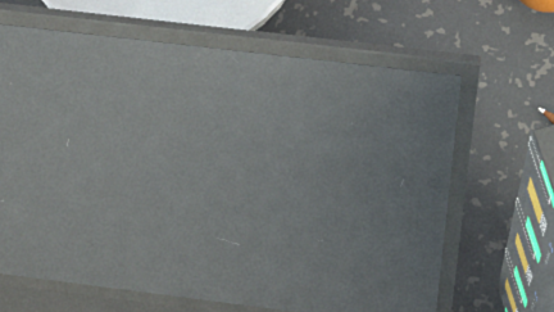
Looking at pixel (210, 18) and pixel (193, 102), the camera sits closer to pixel (193, 102).
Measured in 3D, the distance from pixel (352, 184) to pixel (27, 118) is 18.8cm.
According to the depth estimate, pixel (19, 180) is 95.0cm from the camera.
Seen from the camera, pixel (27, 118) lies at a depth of 91.7cm.
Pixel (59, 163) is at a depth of 93.6cm.
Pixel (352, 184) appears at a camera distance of 90.9cm.
